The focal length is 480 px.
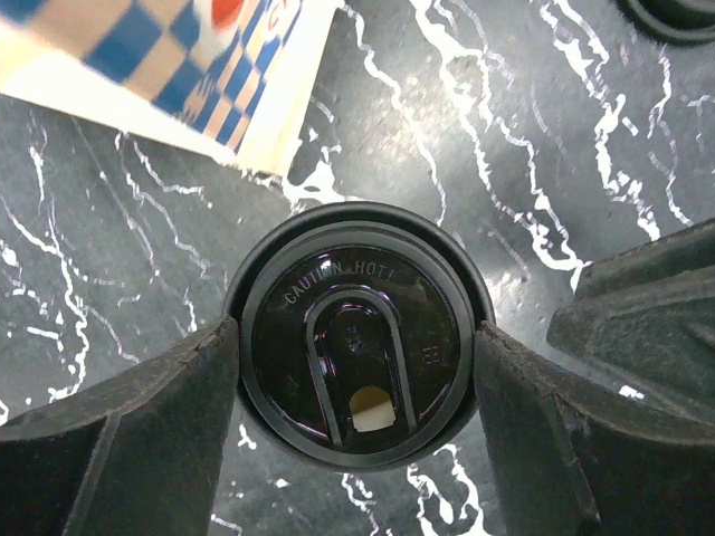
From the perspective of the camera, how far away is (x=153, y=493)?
0.09m

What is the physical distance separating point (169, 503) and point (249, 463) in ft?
0.66

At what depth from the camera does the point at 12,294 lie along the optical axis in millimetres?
266

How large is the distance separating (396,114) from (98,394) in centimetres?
21.3

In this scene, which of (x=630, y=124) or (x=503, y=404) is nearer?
(x=503, y=404)

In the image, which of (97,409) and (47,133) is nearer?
(97,409)

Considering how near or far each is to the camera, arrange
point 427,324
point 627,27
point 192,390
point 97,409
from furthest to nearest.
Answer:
point 627,27, point 427,324, point 192,390, point 97,409

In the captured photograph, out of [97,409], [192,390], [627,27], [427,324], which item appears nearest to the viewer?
[97,409]

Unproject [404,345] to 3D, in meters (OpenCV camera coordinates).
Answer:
(0.014, 0.023, 0.143)

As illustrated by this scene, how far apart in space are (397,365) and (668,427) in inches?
3.19

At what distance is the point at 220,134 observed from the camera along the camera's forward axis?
0.13 metres

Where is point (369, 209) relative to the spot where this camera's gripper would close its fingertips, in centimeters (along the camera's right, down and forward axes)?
(0.4, -3.7, 0.2)

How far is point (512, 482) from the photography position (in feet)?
0.36

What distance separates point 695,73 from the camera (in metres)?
0.26

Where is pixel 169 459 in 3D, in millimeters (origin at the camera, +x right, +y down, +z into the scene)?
(-37, 37, 93)

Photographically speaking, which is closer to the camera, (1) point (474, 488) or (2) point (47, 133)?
(2) point (47, 133)

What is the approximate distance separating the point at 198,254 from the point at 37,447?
0.22 m

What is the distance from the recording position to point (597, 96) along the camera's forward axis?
0.855 feet

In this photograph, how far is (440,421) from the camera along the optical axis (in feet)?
0.47

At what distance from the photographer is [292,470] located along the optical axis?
282mm

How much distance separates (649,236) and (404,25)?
179 mm

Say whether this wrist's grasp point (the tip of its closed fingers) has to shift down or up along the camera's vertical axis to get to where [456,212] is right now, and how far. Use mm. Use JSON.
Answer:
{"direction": "up", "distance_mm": 50}

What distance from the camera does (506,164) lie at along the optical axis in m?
0.26

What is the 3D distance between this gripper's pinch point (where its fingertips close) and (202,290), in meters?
0.15

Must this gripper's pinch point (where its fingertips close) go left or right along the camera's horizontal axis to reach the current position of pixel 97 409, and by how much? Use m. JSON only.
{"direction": "left", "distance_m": 0.042}

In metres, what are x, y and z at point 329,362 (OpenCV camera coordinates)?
(-0.008, 0.028, 0.143)

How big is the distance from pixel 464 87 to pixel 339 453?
0.661 ft
